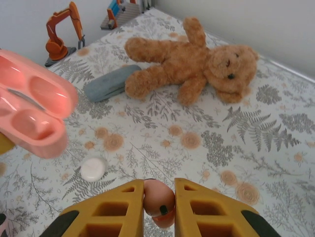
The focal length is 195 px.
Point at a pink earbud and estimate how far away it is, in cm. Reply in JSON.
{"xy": [159, 200], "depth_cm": 8.5}
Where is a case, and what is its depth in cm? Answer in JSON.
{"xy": [32, 111], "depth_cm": 11.3}
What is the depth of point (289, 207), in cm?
33.5
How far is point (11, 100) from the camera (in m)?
0.11
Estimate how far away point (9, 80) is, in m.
0.11
